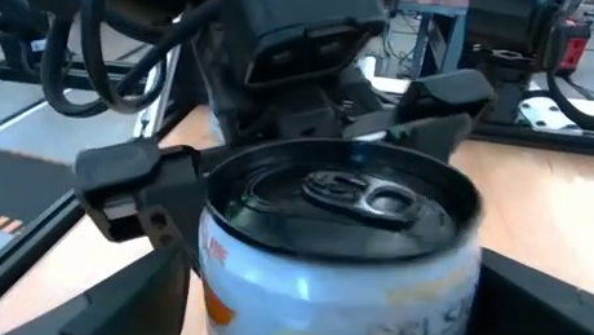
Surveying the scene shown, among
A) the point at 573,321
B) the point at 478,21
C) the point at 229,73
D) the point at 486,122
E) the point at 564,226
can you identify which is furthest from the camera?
the point at 486,122

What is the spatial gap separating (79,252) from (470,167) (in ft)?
1.17

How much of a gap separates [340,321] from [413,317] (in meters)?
0.01

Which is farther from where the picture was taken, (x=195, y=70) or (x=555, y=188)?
(x=195, y=70)

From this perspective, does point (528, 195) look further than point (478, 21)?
No

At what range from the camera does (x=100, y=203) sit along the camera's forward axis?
139 millimetres

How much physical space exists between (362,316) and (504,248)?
28.9 centimetres

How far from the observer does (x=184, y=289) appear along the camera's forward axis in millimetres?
96

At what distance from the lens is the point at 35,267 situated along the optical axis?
0.26m

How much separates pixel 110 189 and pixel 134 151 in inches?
0.62

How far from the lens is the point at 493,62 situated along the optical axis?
0.47m

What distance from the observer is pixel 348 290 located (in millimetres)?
68

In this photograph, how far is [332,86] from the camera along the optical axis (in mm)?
174

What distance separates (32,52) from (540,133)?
2.050 feet

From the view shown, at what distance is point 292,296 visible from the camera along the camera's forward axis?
6.9 cm

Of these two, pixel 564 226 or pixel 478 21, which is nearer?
pixel 564 226

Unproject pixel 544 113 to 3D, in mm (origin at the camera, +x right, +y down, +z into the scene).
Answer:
(292, -64, 520)

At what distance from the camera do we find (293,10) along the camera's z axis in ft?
0.44

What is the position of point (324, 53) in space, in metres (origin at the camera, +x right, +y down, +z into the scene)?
(0.009, -0.039, 0.148)

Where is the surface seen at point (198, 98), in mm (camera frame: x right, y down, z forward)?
(-121, -83, 512)

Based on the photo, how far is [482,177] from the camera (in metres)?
0.41

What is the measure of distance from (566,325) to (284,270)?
44 millimetres

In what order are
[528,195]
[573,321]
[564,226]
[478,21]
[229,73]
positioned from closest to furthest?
[573,321] → [229,73] → [564,226] → [528,195] → [478,21]
